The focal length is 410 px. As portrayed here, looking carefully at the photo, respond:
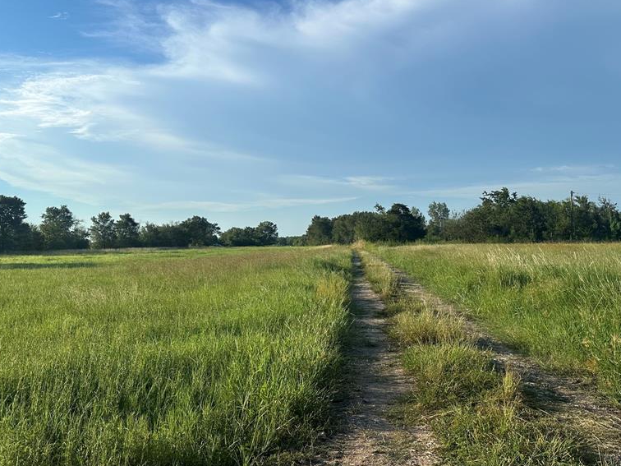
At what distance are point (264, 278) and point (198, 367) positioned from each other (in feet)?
29.0

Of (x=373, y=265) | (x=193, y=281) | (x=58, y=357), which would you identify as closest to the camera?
(x=58, y=357)

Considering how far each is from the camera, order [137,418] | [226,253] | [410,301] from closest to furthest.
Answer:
[137,418] → [410,301] → [226,253]

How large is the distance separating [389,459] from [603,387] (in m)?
2.67

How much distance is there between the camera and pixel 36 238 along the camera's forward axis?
73.2m

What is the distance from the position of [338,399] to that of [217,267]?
15865mm

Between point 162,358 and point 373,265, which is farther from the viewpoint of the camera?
point 373,265

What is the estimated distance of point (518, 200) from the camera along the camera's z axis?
222 feet

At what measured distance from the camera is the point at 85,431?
300 cm

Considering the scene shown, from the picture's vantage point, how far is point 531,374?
485 cm

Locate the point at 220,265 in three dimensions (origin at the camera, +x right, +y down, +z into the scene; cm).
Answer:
(-464, 163, 2155)

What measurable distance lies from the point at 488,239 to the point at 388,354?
213 ft

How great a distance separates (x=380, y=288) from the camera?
12834 millimetres

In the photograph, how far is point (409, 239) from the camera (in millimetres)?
77543

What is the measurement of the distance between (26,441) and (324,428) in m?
2.11

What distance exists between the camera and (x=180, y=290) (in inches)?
434

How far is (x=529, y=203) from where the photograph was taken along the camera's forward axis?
6576 cm

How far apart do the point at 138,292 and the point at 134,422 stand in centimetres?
769

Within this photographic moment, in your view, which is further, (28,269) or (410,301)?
(28,269)

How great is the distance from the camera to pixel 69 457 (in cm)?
269

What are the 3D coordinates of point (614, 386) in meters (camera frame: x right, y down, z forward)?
(3.02, 1.52, 4.17)

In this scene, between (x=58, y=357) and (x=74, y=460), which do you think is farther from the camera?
(x=58, y=357)

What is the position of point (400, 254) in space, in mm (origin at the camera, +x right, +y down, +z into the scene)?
(6893, 1604, 31592)
